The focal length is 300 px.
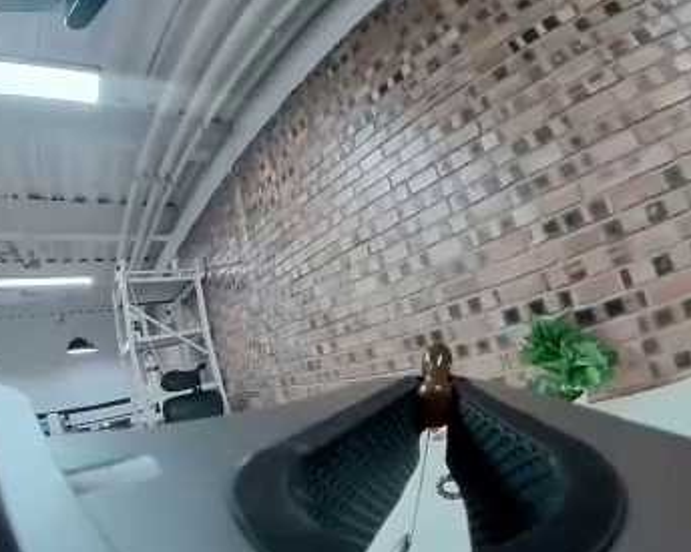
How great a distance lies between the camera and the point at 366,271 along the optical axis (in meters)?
1.127

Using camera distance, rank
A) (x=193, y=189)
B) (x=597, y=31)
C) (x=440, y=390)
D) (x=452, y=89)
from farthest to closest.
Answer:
1. (x=193, y=189)
2. (x=452, y=89)
3. (x=597, y=31)
4. (x=440, y=390)

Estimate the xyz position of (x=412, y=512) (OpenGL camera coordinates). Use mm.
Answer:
(106, -494, -550)

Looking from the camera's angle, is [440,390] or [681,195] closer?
[440,390]

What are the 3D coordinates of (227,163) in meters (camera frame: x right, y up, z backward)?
(-0.850, 0.754, -2.075)

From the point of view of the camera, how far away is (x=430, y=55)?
0.830 metres

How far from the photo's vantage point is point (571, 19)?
48.0cm

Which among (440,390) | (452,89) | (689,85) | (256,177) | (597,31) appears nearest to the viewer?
(440,390)

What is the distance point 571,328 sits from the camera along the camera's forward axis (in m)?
0.614

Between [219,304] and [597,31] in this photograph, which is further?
[219,304]

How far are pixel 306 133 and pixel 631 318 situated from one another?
1442 millimetres

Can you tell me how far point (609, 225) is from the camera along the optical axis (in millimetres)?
517

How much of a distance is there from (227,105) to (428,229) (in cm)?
185.2

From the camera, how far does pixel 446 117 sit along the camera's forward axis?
0.814 metres

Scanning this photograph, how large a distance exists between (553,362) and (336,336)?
2.934ft

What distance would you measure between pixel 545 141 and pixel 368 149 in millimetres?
644

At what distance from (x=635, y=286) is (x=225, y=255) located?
2216mm

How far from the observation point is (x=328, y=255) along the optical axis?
4.212 ft

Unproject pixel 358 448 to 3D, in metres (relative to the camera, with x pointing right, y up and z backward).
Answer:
(0.001, -0.044, -0.075)

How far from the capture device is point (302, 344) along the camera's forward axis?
1497 mm

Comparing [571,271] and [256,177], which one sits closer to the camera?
[571,271]

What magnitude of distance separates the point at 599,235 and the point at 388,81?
2.940ft

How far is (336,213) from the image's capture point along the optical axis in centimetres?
122.6
